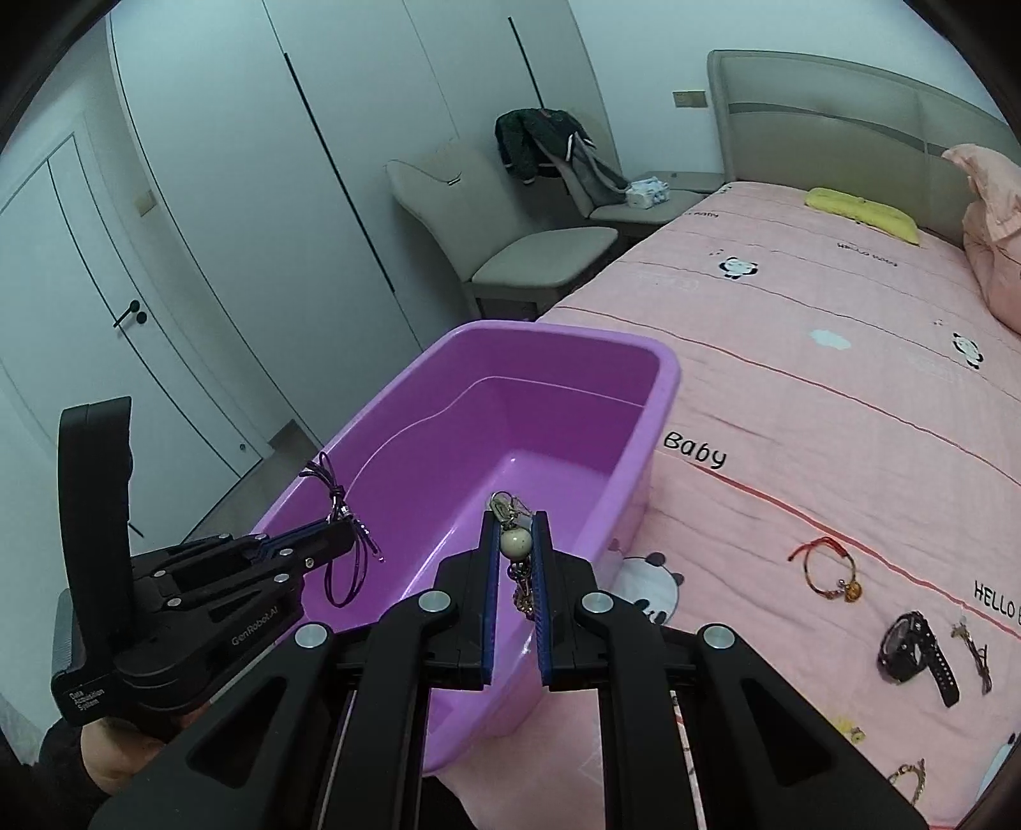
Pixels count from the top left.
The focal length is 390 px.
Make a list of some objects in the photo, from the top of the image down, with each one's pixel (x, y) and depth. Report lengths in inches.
dark green jacket: [522, 136], 44.9 in
white tissue pack: [644, 194], 45.2 in
beige chair: [461, 198], 43.8 in
beige chair: [633, 222], 47.0 in
purple plastic bin: [568, 421], 16.7 in

